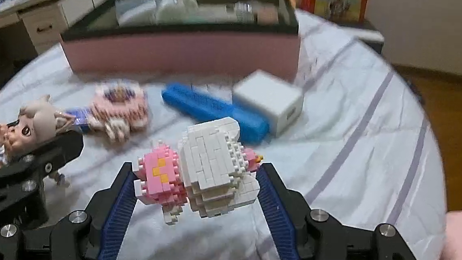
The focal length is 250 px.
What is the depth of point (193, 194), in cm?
9.5
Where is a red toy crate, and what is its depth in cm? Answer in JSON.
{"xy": [333, 6], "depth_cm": 100.5}
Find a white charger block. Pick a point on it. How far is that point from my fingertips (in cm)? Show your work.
Where the fingertips would meet: at (198, 174), depth ≈ 12.9 cm
White charger block: at (261, 92), depth ≈ 19.6 cm
Ahead = object depth - fingertip depth = 19.6 - 12.9 = 6.7 cm
Right of the fingertips ≈ 5.1 cm
Down from the fingertips ≈ -4.7 cm
Distance = √(ahead² + right² + down²) = √(6.7² + 5.1² + (-4.7)²) = 9.6 cm
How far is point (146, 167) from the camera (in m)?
0.103
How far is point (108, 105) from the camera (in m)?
0.201
